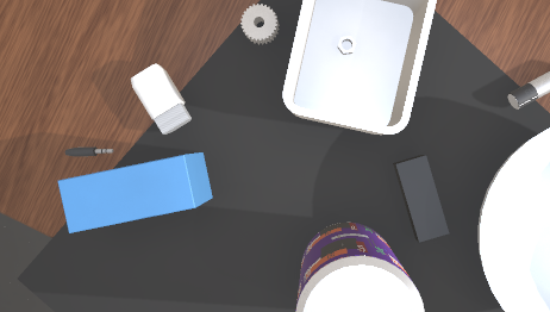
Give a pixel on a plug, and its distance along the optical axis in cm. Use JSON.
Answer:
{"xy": [161, 98], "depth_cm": 35.2}

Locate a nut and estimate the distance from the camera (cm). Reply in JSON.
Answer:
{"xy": [343, 39], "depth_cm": 34.3}

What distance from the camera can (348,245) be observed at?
10.96 inches

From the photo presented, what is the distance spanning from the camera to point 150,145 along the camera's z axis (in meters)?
0.37

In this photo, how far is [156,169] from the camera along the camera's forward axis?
1.040 ft

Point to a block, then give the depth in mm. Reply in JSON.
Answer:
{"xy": [420, 198], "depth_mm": 339}

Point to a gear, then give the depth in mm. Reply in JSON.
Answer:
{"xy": [257, 17], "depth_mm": 345}

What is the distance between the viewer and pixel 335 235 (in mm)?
317

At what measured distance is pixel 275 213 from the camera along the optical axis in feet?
1.19

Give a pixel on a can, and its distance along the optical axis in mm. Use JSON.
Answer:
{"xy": [356, 306], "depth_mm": 250}

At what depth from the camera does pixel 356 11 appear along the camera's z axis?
34.8 cm

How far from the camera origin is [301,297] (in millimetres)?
256

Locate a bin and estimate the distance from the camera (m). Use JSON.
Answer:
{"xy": [377, 55], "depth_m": 0.348}

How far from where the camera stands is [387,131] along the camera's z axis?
0.30 m
